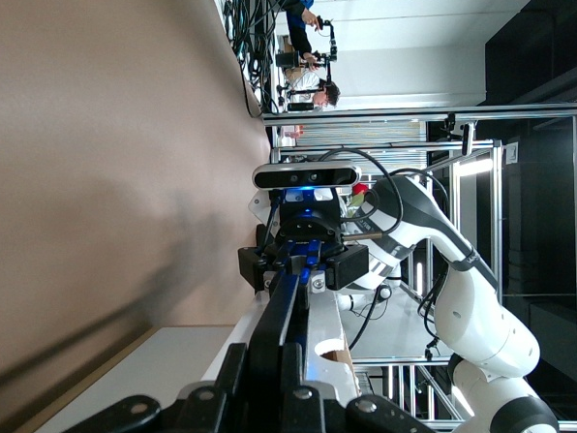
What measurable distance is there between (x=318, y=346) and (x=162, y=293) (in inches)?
11.72

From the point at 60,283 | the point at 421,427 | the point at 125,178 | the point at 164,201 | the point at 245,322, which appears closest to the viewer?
the point at 421,427

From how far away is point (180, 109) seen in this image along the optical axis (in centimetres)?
52.9

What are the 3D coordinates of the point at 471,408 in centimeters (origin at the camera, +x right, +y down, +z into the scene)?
(32.6, 34.1, 65.6)

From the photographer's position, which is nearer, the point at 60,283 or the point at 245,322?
the point at 245,322

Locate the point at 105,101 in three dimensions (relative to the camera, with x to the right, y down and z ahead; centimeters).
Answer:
(-16.3, -10.2, 33.1)

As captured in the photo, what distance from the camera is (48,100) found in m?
0.258

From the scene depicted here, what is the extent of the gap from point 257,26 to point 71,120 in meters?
0.912

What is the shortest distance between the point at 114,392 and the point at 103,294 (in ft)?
0.283

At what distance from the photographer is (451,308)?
58.5 cm

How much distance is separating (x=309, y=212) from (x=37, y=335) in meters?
0.232

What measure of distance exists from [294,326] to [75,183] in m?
0.203

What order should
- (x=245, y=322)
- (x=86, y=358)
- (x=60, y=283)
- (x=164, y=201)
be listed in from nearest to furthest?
(x=245, y=322) → (x=60, y=283) → (x=86, y=358) → (x=164, y=201)

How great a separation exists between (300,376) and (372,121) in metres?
1.352

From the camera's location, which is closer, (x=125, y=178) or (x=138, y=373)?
(x=138, y=373)

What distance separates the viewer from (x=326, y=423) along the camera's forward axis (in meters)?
0.108

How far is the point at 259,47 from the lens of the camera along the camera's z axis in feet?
3.732

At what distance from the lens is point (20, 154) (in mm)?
232

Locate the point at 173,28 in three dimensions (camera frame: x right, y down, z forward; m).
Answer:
(-0.154, -0.253, 0.505)

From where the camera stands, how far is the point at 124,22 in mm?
369

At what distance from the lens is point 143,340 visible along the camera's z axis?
386mm

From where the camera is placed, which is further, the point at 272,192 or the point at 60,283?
the point at 272,192

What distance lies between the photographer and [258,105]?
1.305 metres
